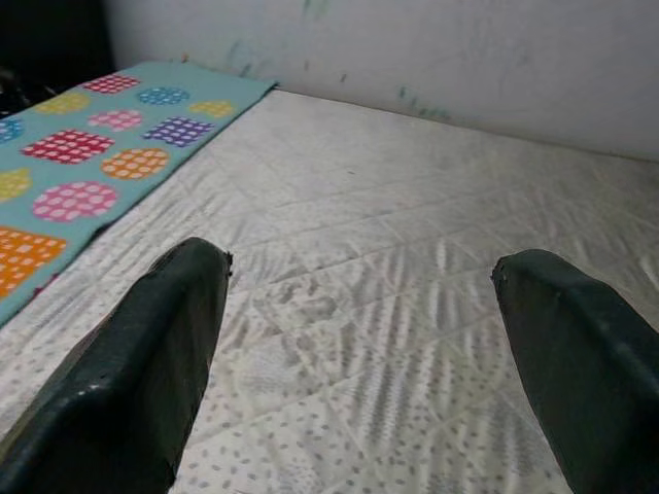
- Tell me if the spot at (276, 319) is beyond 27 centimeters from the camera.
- yes
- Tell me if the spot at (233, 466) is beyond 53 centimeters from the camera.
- no
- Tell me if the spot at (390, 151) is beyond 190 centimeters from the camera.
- no
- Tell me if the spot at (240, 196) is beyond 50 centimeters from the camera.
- yes
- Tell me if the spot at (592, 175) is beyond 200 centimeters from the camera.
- no
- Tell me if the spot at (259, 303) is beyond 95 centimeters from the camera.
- no
